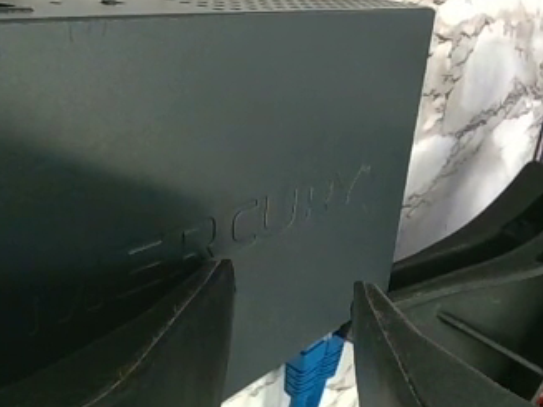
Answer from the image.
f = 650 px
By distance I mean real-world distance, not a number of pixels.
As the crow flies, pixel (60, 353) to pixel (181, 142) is 5 centimeters.
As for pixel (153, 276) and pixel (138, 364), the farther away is pixel (153, 276).
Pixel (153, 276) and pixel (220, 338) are 2 centimeters apart.
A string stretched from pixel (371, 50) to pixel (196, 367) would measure 10 centimeters.
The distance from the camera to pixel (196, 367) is 12 centimeters.
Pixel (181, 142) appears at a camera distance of 13 centimeters.
